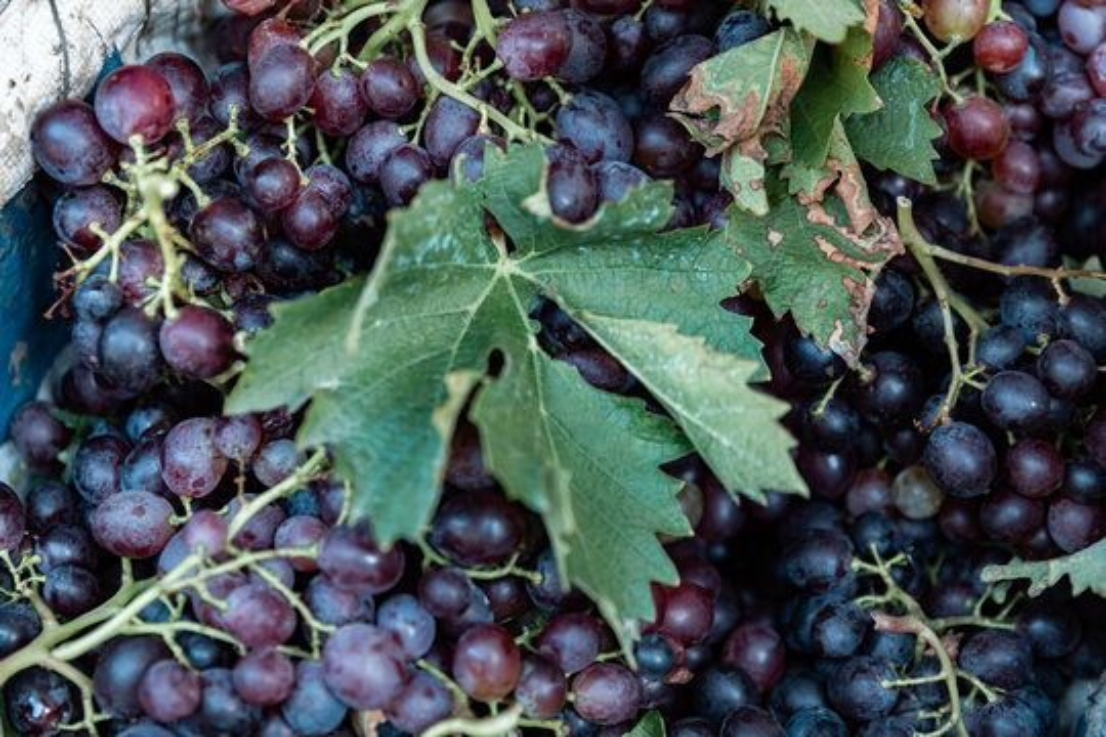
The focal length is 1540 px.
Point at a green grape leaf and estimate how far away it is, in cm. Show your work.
Pixel: (531, 400)
Opposite edges: (261, 334), (777, 416)
Span in the image = √((777 − 261)² + (416 − 334)²) = 522 px
True span ≈ 11.3 cm
Distance = focal length × true span / span in the image = 1540 × 11.3 / 522 = 33.3 cm
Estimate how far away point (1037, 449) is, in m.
0.375
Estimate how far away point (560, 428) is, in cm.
33.3
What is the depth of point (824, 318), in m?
0.367
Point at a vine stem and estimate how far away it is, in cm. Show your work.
Pixel: (943, 301)
Opposite edges: (908, 199), (949, 416)
Span in the image = √((949 − 908)² + (416 − 199)²) = 221 px
True span ≈ 5.5 cm
Distance = focal length × true span / span in the image = 1540 × 5.5 / 221 = 38.3 cm
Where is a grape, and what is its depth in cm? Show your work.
Pixel: (478, 529)
Opposite edges: (431, 533), (525, 525)
Span in the image = √((525 − 431)² + (533 − 525)²) = 94 px
True span ≈ 2.0 cm
Distance = focal length × true span / span in the image = 1540 × 2.0 / 94 = 32.8 cm
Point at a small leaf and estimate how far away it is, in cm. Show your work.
Pixel: (818, 261)
Opposite edges: (771, 183), (865, 340)
Span in the image = √((865 − 771)² + (340 − 183)²) = 183 px
True span ≈ 4.4 cm
Distance = focal length × true span / span in the image = 1540 × 4.4 / 183 = 37.0 cm
